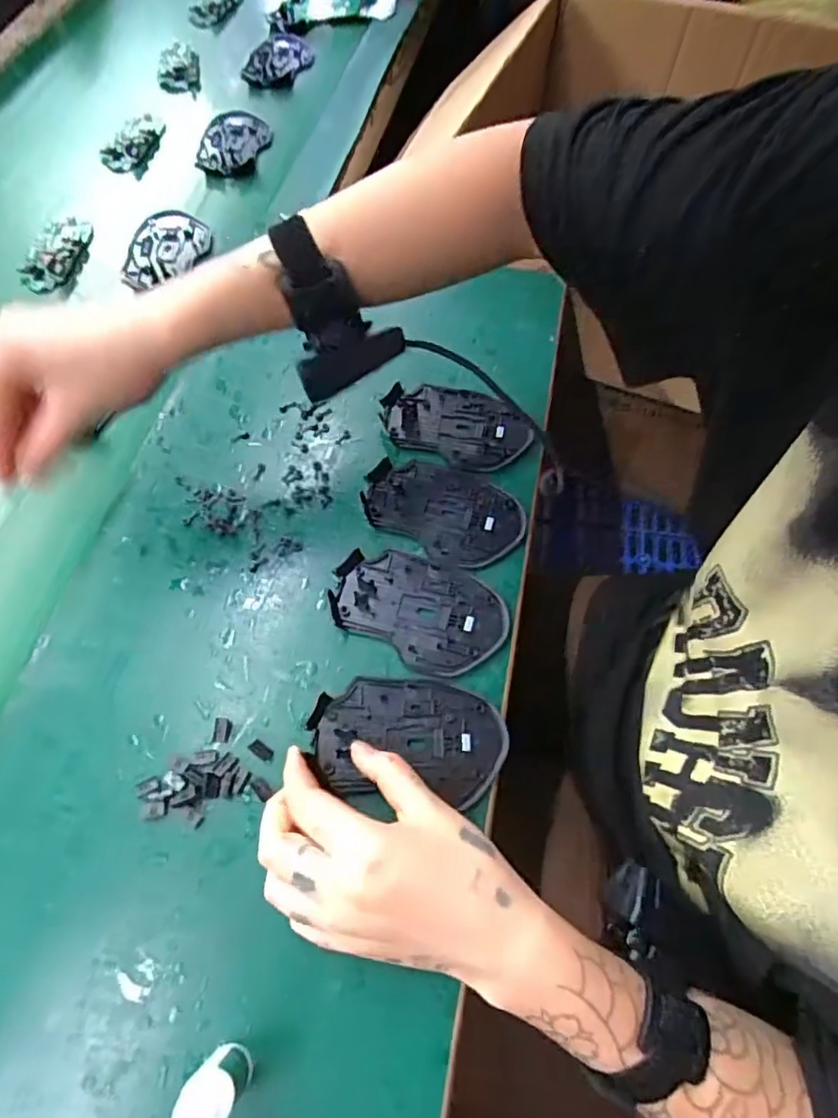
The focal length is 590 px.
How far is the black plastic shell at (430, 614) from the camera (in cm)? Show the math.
Opposite edges: (329, 590), (501, 647)
True size ≈ 12.1 cm
Size in pixels = sqrt((501 - 329)^2 + (647 - 590)^2) = 181 px
Depth = focal length * true size / size in pixels = 590 * 12.1 / 181 = 39.4 cm
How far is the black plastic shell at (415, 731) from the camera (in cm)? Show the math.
Opposite edges: (306, 727), (508, 752)
True size ≈ 12.1 cm
Size in pixels = sqrt((508 - 306)^2 + (752 - 727)^2) = 204 px
Depth = focal length * true size / size in pixels = 590 * 12.1 / 204 = 35.0 cm
